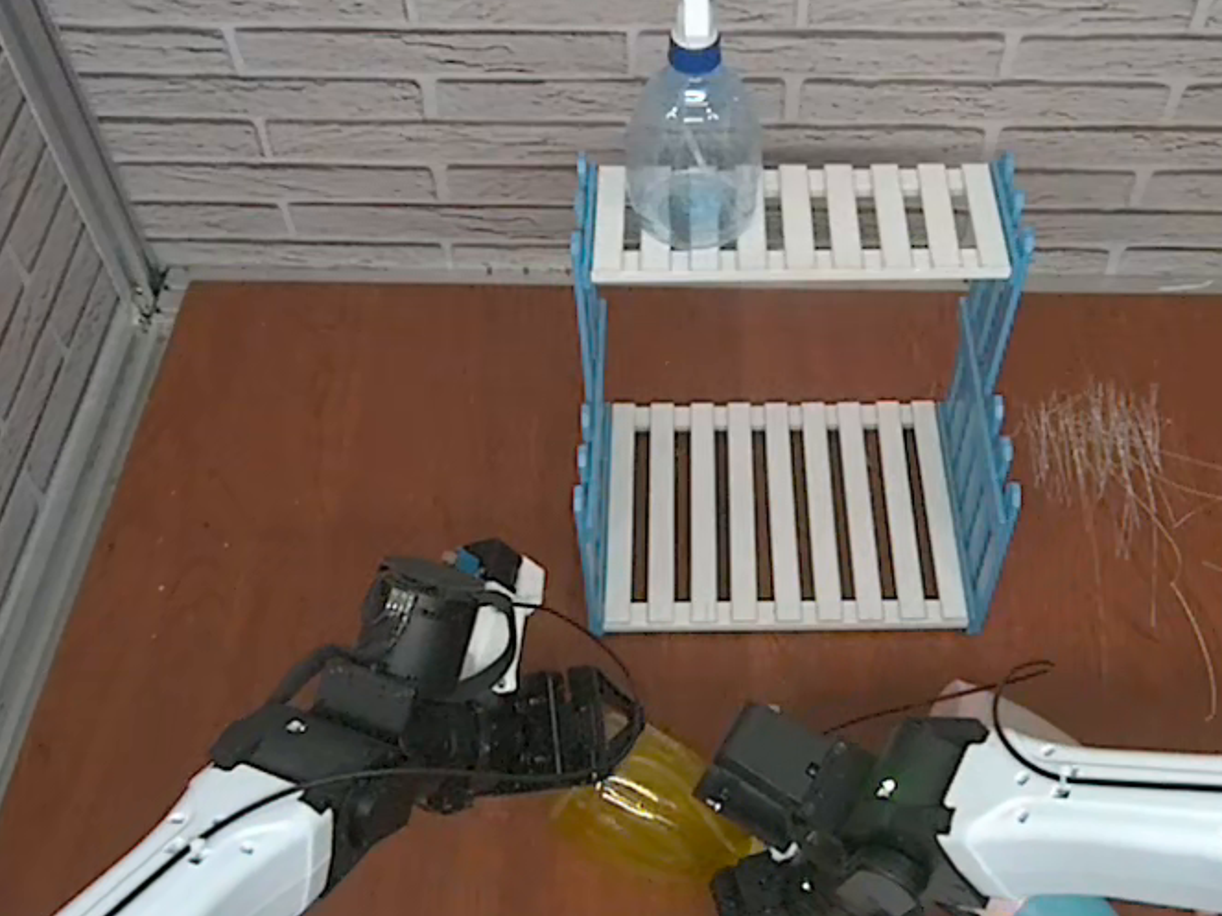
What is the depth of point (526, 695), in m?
0.762
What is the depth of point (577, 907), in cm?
87.3
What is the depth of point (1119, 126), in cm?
114.2
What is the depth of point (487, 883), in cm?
88.2
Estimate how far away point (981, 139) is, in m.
1.154
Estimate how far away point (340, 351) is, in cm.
118.2
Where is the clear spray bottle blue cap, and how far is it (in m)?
(693, 152), 0.888 m
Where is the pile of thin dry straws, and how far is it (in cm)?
(1110, 437), 112.3 cm
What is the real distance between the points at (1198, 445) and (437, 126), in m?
0.698
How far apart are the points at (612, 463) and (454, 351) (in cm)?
20.0
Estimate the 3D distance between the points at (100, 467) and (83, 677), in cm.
21.5
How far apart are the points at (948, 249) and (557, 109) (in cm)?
41.1
